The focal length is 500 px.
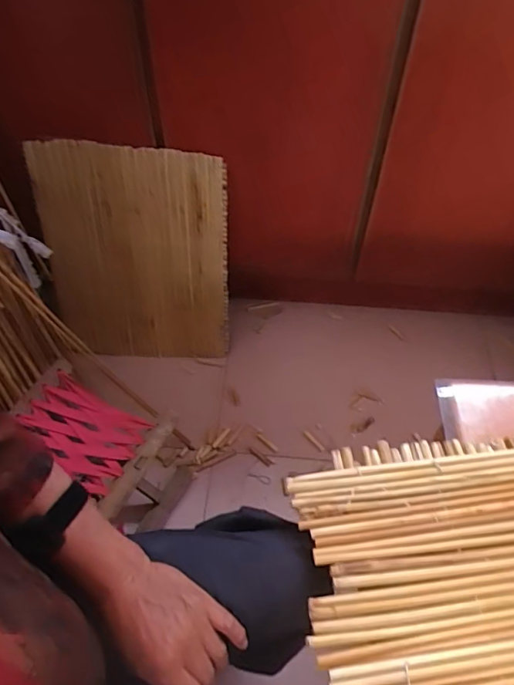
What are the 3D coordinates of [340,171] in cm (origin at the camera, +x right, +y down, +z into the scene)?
(17.3, -35.4, 102.8)

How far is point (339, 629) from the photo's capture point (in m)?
0.405

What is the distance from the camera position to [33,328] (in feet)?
2.793

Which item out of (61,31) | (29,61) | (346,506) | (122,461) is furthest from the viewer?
(29,61)

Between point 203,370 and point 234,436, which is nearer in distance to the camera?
point 234,436

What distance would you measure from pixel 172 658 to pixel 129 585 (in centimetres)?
7.0

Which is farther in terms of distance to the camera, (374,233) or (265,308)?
(265,308)

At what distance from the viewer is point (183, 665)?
1.303 ft

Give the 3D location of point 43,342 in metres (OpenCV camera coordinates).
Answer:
(-0.372, 0.001, 0.865)

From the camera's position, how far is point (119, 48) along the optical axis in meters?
0.941

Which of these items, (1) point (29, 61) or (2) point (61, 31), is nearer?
(2) point (61, 31)

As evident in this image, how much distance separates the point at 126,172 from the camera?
0.930 meters

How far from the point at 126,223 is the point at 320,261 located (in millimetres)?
453

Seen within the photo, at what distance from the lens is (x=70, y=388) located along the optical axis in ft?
2.579

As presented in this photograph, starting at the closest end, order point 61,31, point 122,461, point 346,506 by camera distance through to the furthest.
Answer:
point 346,506 < point 122,461 < point 61,31

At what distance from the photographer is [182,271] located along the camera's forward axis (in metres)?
1.024

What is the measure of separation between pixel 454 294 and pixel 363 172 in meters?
0.344

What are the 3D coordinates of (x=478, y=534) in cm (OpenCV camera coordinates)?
(20.4, 17.7, 45.8)

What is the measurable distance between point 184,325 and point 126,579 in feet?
2.274

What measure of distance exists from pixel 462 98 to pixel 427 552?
741 millimetres

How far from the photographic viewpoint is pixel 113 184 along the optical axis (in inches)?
37.09

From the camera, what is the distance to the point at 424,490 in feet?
1.580

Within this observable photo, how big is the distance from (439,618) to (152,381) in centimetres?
82.2
